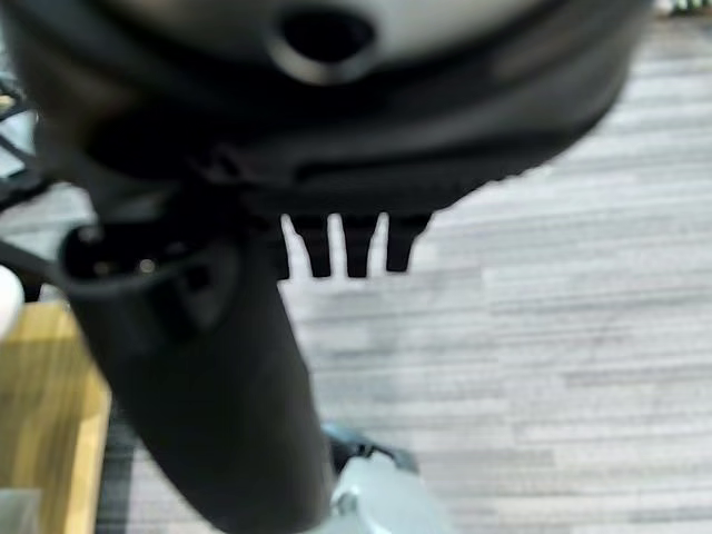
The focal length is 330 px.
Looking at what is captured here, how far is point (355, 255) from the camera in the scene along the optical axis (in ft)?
0.471

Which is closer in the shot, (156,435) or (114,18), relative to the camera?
(114,18)

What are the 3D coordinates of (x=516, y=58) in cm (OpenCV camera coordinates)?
(2.0, -2.8, 4.3)

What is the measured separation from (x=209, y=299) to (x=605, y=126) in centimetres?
77.5

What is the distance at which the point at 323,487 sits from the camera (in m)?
0.083

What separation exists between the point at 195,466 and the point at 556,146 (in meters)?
0.084

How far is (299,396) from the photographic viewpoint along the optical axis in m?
0.070

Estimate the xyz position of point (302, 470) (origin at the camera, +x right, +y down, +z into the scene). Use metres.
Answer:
(-0.012, 0.042, 0.074)

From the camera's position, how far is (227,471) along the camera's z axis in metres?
0.065

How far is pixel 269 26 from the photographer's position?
0.039 m

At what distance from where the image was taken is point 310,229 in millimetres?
103

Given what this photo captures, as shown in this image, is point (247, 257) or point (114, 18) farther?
point (247, 257)

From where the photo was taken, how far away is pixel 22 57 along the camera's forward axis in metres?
0.040

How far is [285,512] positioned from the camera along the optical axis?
0.076 metres

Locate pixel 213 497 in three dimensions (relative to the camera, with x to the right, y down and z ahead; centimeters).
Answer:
(-2.9, 4.5, 6.8)

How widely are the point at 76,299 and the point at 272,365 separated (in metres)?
0.031

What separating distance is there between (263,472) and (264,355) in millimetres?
26

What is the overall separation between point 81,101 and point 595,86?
0.070 metres

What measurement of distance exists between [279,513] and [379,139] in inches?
3.15

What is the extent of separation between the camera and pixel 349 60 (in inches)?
1.66
